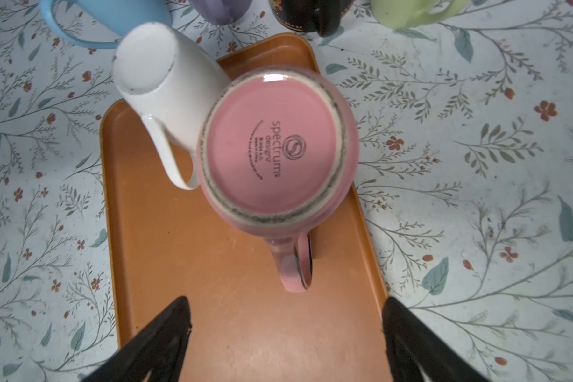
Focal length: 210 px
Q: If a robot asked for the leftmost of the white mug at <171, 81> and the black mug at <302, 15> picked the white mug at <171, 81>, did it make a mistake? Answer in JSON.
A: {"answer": "no"}
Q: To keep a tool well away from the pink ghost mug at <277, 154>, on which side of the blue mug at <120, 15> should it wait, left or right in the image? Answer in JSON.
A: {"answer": "left"}
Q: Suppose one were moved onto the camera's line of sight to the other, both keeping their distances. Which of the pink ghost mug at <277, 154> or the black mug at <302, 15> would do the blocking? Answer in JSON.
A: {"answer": "the pink ghost mug"}
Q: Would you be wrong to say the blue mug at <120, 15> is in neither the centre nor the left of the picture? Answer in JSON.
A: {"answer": "yes"}
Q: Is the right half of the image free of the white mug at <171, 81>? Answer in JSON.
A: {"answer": "yes"}
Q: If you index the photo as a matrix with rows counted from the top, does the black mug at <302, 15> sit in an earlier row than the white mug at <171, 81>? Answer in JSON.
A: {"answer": "yes"}
